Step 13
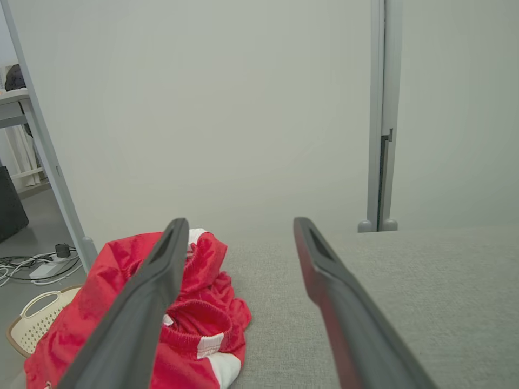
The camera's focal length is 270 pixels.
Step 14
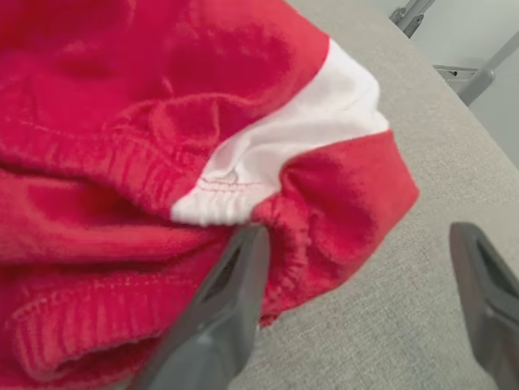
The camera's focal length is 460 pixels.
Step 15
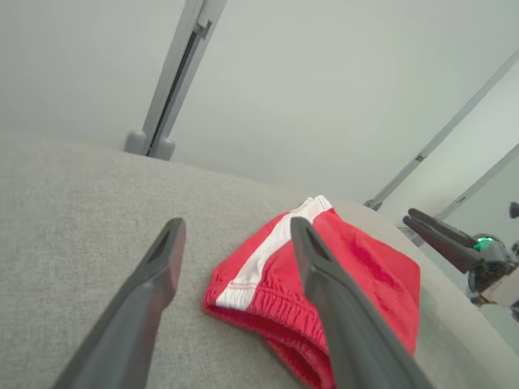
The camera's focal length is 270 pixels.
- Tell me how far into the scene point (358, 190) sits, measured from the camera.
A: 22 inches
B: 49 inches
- B
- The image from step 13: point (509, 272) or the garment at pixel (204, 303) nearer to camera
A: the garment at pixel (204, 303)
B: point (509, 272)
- A
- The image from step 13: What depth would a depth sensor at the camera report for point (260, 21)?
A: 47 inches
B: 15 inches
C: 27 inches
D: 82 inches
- C
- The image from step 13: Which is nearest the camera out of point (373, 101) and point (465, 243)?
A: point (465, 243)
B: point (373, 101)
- A
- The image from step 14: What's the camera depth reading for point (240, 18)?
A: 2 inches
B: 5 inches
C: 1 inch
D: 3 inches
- B
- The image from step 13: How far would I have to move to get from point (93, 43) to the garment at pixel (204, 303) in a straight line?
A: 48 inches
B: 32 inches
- B
